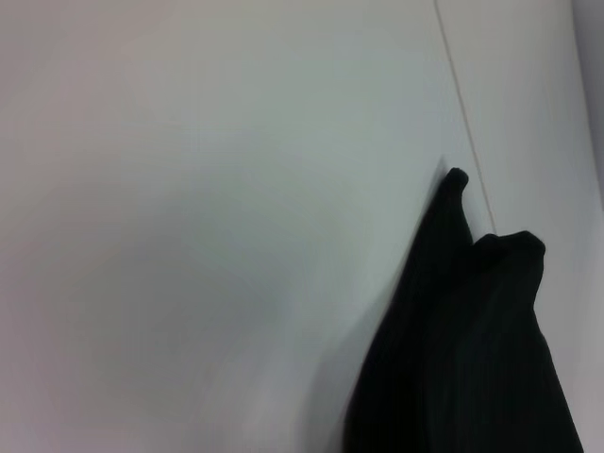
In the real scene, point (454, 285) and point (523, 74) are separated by 287mm, point to point.
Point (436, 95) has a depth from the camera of 312mm.
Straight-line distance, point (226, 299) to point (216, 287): 5mm.
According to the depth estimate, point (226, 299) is 155mm from the camera.
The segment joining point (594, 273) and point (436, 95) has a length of 583mm.
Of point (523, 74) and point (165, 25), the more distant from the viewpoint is point (523, 74).
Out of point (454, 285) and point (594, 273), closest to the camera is point (454, 285).
